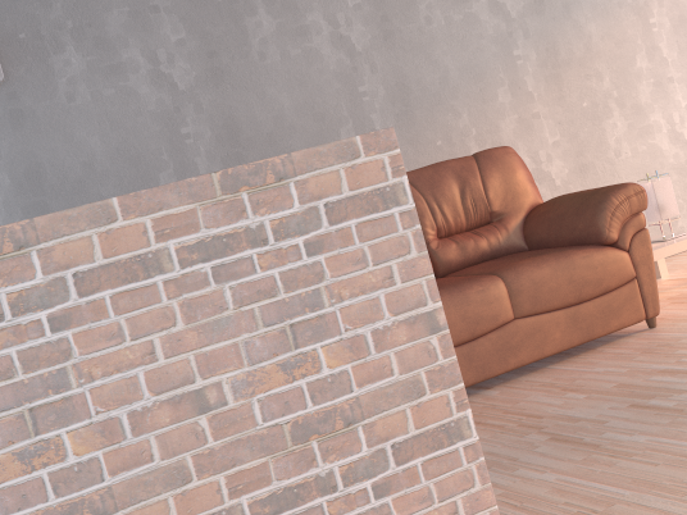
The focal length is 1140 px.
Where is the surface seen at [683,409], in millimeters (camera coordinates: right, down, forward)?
(1078, 481, 3562)

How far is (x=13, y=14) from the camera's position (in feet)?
18.7

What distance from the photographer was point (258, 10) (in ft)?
20.3

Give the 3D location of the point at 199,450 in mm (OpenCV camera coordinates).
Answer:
(-280, 375, 2239)

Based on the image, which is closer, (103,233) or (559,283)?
(103,233)

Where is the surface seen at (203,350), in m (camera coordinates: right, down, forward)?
(-0.27, 0.18, 2.25)

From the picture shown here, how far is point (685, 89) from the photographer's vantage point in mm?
7237

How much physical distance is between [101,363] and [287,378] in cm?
37

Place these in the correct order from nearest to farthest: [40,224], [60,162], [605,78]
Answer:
[40,224] → [60,162] → [605,78]

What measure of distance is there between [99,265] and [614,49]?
549 cm

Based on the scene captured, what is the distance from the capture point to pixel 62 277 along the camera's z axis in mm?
2160

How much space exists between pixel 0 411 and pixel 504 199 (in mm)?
3723

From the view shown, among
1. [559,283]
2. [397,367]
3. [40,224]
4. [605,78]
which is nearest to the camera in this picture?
[40,224]

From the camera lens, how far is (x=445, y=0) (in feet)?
21.7

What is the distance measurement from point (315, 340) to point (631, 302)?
2888 millimetres

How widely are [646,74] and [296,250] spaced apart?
5.33 m

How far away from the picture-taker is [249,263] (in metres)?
2.29

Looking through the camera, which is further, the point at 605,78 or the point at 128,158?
the point at 605,78

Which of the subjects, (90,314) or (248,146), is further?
(248,146)

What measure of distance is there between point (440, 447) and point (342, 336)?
33 centimetres

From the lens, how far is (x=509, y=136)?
265 inches

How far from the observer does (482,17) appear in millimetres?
6705

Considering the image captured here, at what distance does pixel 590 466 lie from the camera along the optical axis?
325cm
